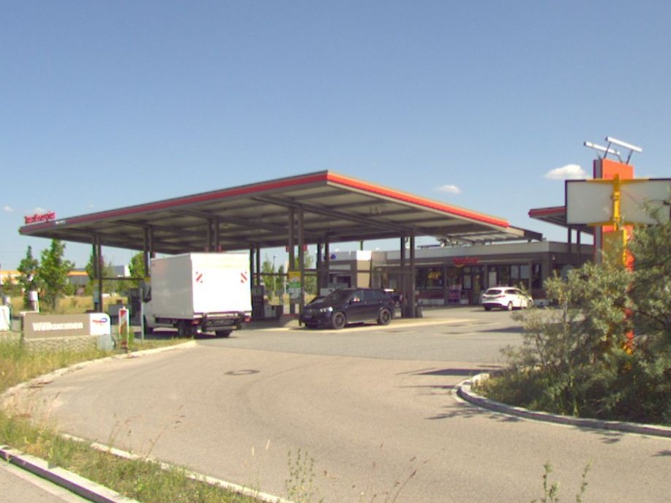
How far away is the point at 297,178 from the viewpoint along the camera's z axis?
3028 cm

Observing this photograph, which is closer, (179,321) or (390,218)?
(179,321)

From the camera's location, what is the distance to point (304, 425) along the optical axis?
9.47 m

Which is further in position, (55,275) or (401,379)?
(55,275)

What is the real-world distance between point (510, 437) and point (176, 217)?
109 ft

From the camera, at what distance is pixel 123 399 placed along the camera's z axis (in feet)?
43.7

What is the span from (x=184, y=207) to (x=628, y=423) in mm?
30955

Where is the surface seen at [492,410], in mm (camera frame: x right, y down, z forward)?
(2077, 2045, 9469)

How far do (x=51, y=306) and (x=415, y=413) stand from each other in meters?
61.8

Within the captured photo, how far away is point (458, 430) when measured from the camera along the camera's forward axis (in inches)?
331

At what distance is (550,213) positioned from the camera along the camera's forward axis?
48207 millimetres

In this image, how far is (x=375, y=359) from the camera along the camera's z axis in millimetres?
18431

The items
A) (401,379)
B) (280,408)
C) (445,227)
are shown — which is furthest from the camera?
(445,227)

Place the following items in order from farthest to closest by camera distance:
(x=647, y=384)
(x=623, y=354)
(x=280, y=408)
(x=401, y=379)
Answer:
1. (x=401, y=379)
2. (x=280, y=408)
3. (x=623, y=354)
4. (x=647, y=384)

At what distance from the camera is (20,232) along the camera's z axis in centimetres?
5206

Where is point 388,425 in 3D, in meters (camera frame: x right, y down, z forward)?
(0.67, 2.10, 8.93)

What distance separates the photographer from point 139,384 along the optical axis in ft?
52.0

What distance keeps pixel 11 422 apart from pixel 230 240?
39.8 m

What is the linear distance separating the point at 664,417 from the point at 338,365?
33.4 feet

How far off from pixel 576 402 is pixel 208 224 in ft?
108

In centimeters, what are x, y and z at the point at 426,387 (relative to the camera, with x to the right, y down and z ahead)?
(158, 229, 1248)

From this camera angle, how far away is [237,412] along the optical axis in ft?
36.1

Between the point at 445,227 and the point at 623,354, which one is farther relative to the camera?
the point at 445,227
